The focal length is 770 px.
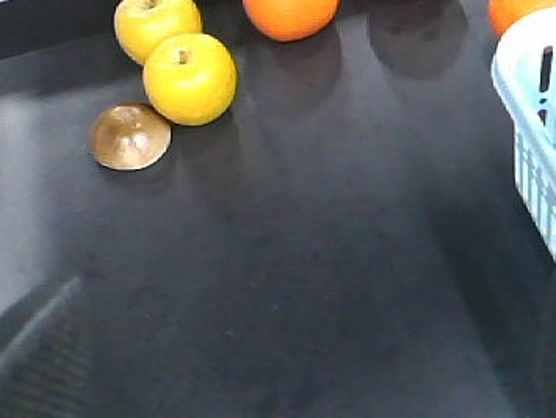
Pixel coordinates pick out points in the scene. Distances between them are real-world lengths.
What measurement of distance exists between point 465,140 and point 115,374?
0.33 meters

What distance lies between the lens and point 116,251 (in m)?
0.64

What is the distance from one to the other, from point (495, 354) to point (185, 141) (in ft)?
1.06

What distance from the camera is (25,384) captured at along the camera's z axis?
9.9 cm

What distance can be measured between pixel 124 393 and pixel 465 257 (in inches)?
10.43

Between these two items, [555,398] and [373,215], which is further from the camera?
[373,215]

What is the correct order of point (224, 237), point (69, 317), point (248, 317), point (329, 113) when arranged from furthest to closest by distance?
point (329, 113), point (224, 237), point (248, 317), point (69, 317)

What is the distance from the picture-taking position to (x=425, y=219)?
60.7 centimetres

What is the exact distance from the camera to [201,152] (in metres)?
0.69

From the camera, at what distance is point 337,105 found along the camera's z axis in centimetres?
68.9

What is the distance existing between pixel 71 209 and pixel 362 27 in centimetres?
32.0

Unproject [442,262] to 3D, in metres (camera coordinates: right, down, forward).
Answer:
(0.124, 0.040, 0.584)

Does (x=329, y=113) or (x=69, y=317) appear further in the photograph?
(x=329, y=113)

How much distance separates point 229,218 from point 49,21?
0.30 m

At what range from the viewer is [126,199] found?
2.191 ft

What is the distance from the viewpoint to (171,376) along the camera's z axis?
1.873 ft

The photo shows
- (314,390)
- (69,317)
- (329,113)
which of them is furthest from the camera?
(329,113)

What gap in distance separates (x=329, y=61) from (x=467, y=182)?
0.19 m

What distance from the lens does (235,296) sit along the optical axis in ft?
1.96

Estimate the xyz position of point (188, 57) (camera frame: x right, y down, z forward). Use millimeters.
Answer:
(-77, -131, 664)

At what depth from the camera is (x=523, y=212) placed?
0.60 metres

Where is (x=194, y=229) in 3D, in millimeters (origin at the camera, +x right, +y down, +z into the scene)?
(-67, 16, 639)

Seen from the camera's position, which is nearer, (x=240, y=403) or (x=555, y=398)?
(x=555, y=398)
